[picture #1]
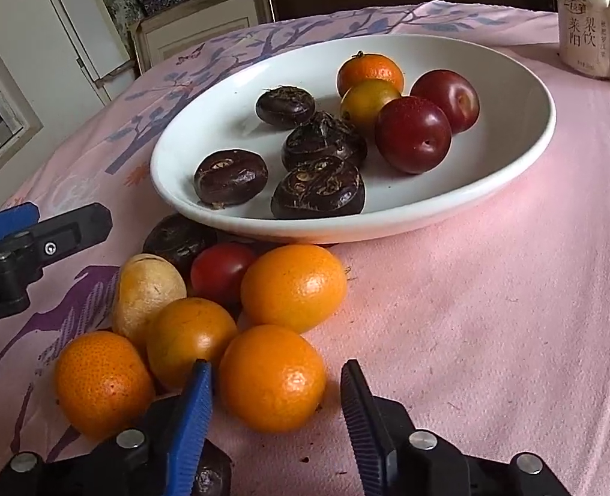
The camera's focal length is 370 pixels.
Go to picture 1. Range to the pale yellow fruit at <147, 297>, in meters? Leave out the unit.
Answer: 0.144
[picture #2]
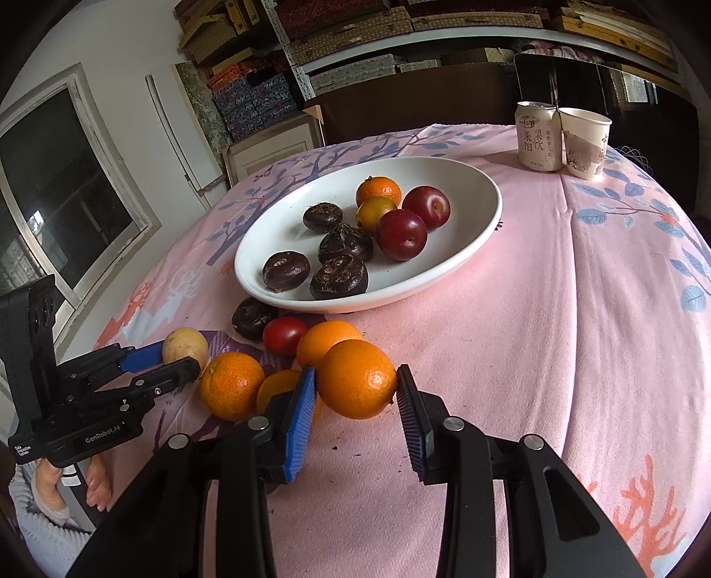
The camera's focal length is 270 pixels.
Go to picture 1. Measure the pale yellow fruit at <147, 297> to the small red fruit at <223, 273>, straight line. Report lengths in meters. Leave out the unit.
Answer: 0.034
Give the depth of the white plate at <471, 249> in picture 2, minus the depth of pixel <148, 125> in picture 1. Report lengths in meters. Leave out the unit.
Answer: -0.225
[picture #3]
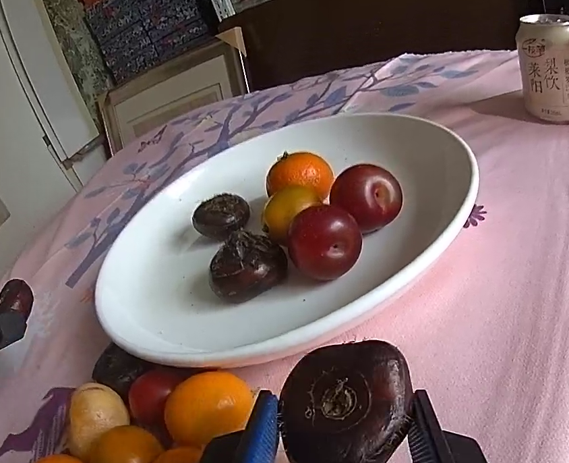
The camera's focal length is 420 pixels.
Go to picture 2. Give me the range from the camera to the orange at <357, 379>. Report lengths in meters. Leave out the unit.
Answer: 0.107
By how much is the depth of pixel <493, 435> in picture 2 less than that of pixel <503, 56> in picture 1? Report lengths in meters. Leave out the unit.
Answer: 0.101
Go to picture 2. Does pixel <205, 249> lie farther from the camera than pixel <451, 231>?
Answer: Yes
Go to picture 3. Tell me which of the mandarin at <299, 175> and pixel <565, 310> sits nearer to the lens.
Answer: pixel <565, 310>
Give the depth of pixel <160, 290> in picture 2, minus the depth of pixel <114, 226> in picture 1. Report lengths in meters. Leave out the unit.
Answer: 0.096
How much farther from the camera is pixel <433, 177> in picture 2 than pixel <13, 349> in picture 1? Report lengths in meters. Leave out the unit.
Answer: 0.093
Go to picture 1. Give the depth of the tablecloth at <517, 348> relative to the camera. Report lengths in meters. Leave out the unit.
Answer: 0.118
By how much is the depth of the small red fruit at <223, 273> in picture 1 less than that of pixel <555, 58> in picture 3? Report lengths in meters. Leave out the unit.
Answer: 0.107
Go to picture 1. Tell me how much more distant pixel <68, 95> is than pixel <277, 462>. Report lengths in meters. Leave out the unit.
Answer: 1.009
